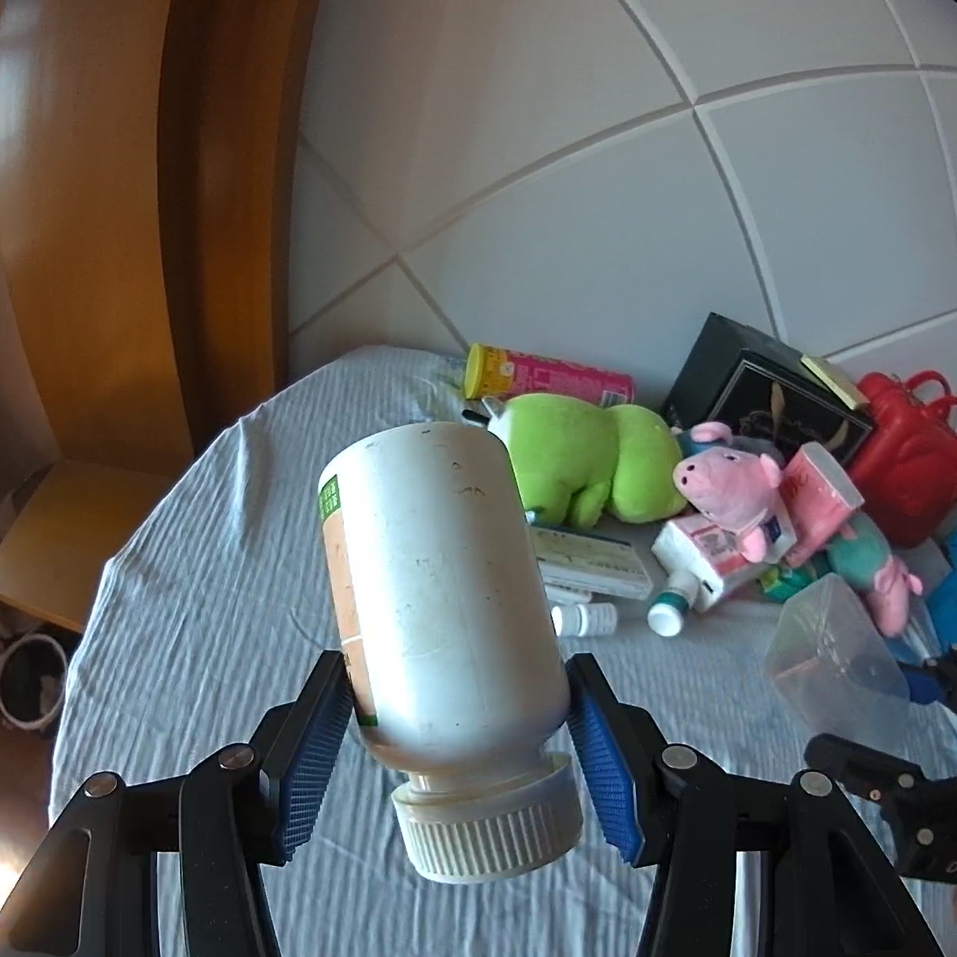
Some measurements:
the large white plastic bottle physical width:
0.045 meters
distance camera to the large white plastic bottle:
0.095 meters
